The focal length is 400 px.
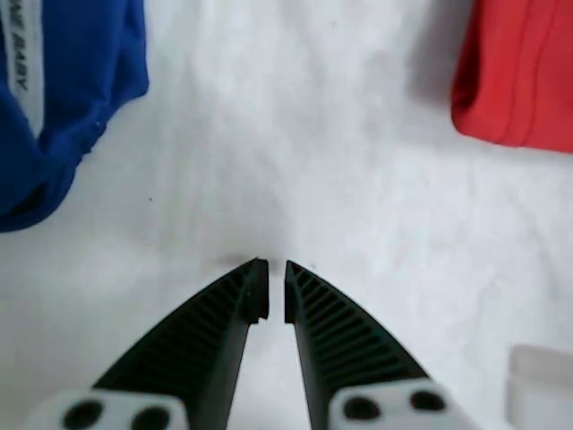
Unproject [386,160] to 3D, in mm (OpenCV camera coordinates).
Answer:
(29, -16, 117)

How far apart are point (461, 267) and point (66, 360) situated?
138mm

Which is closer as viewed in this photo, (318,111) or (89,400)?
(89,400)

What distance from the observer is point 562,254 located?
125 millimetres

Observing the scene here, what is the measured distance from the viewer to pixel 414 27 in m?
0.11

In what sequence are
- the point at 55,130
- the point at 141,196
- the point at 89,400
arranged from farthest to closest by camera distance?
the point at 141,196 > the point at 55,130 > the point at 89,400

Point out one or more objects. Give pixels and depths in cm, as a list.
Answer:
- blue shirt (63, 90): 9.8 cm

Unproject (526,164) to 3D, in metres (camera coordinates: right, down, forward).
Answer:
(0.069, -0.015, 0.117)

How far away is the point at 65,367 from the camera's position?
5.67 inches

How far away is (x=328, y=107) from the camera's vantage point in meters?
0.11

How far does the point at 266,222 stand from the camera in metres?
0.12

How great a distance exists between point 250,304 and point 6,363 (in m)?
0.10

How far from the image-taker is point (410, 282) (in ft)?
0.43

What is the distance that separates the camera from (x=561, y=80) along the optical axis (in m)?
0.10

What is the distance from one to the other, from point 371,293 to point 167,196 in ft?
0.23

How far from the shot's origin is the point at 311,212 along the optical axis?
0.404 feet

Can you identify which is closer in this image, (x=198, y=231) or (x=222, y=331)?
(x=222, y=331)

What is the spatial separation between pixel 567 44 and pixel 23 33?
0.424 feet
